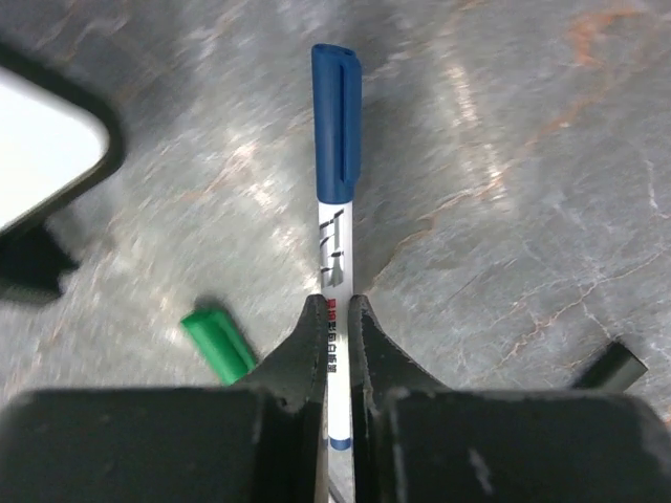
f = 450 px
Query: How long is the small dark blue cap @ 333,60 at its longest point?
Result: 4.0 cm
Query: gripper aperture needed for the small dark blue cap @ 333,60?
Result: 1.2 cm
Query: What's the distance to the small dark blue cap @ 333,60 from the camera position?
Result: 11.1 cm
